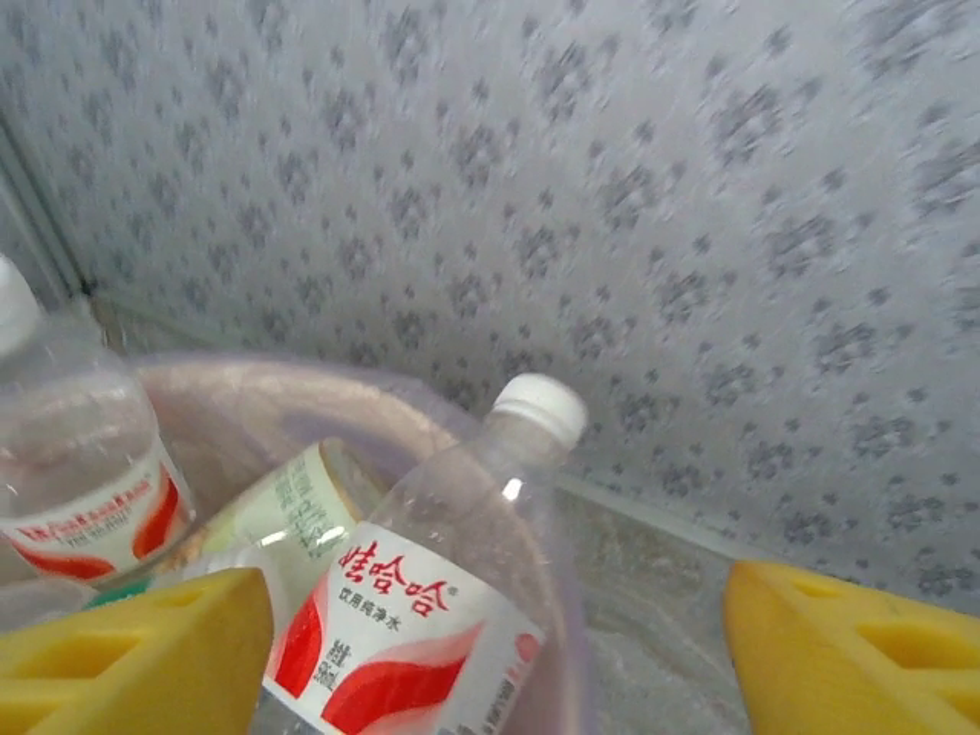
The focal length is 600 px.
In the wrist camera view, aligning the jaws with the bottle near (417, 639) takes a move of 20 mm to the left and 53 mm down.
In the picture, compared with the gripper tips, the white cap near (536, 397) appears higher.
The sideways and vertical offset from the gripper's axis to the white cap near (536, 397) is 15 mm to the right and 24 mm down.
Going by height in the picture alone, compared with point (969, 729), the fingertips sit higher.
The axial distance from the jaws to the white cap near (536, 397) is 112 mm.
